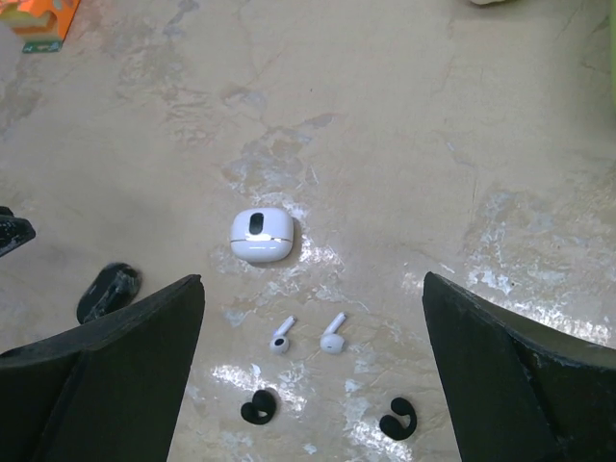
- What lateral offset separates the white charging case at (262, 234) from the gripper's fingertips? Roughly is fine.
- 0.04 m to the left.
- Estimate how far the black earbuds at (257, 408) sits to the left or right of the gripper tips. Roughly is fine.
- 0.04 m to the left.
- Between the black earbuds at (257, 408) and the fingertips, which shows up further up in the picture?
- The fingertips.
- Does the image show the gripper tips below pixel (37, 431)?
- No.
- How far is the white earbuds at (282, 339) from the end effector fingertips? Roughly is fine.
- Approximately 0.15 m.
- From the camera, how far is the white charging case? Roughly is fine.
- Approximately 0.30 m.
